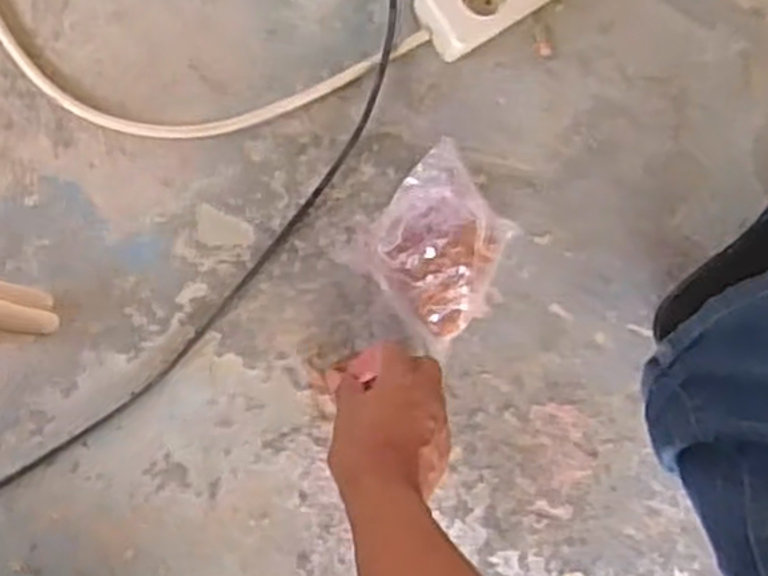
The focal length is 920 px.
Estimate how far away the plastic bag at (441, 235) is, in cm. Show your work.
Opposite edges: (446, 139), (438, 359)
Actual size ≈ 16.8 cm
Apparent size = sqrt((446 - 438)^2 + (359 - 139)^2) = 220 px
Distance = focal length * actual size / apparent size = 920 * 16.8 / 220 = 70.3 cm
